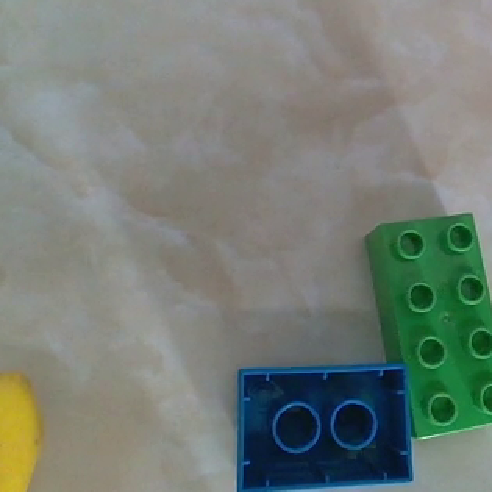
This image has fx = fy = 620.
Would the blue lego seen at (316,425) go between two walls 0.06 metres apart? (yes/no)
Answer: Yes.
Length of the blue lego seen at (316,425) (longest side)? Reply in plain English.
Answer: 0.047 metres or so.
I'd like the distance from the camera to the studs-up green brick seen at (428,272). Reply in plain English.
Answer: It's 0.187 metres away.
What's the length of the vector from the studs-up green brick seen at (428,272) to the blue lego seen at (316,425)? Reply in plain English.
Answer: That's roughly 0.055 metres.
